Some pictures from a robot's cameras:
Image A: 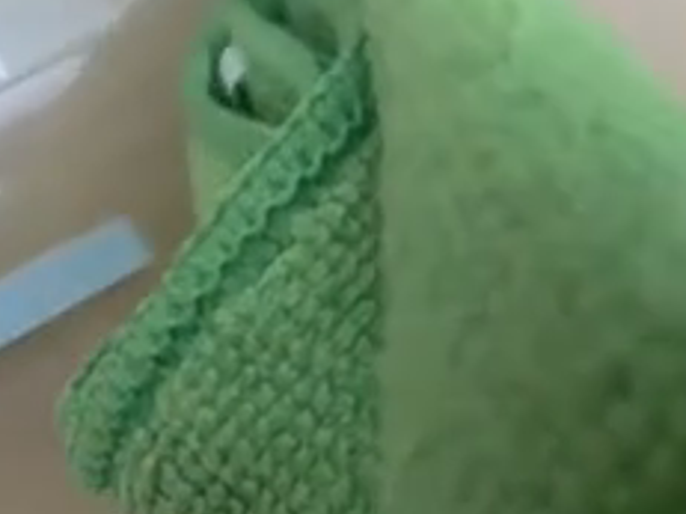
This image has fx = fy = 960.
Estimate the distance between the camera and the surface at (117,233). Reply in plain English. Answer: 6.0 in or so.
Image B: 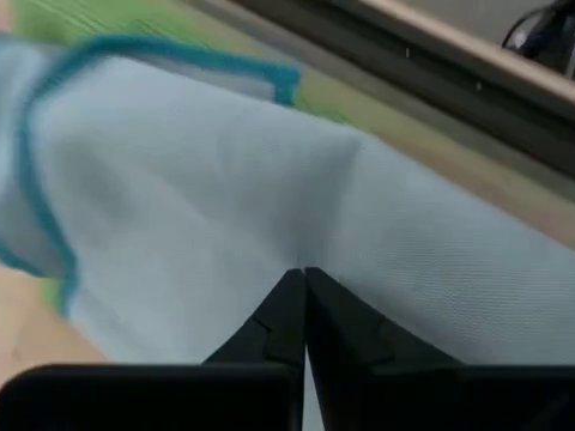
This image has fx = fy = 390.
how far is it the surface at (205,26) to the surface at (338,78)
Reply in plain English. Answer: That's roughly 3.0 in.
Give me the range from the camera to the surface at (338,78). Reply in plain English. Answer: It's 7.0 in away.
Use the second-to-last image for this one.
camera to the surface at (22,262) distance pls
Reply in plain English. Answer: Roughly 5.8 in from the viewpoint.
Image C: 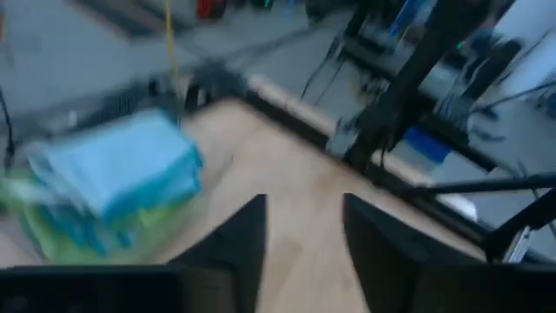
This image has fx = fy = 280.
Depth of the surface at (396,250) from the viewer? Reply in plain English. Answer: The camera is 2.6 in from the surface at (396,250).
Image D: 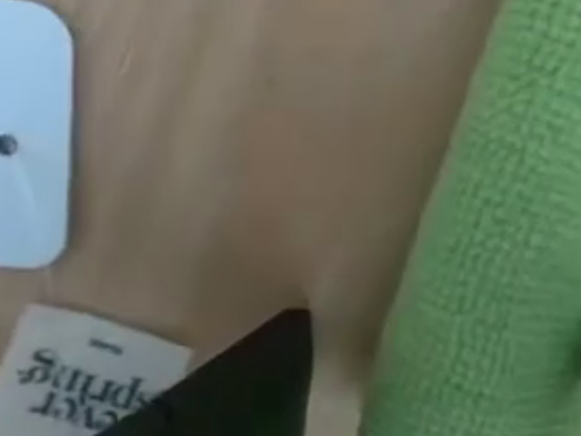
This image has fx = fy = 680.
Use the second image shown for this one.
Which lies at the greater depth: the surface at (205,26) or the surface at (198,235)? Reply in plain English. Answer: Farther: the surface at (205,26)
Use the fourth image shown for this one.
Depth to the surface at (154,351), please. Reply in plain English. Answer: About 4.0 in from the camera.
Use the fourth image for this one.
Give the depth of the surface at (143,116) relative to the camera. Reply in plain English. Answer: Close to 3.6 in.
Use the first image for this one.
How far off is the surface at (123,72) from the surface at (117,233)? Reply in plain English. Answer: Looks like 1.0 in.
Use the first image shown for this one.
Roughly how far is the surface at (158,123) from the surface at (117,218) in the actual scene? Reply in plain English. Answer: Roughly 0.7 in in a straight line.
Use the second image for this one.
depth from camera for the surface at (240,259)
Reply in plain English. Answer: Roughly 5.2 in from the viewpoint.
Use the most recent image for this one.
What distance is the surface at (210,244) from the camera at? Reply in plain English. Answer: 3.9 in.
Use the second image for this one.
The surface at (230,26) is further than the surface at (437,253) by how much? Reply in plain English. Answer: Roughly 3.0 in farther from the camera.
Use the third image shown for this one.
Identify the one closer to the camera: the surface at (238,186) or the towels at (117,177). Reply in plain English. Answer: the towels at (117,177)
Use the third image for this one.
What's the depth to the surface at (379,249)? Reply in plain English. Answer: 2.9 in or so.
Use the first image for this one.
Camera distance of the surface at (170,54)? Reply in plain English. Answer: About 6.2 in.
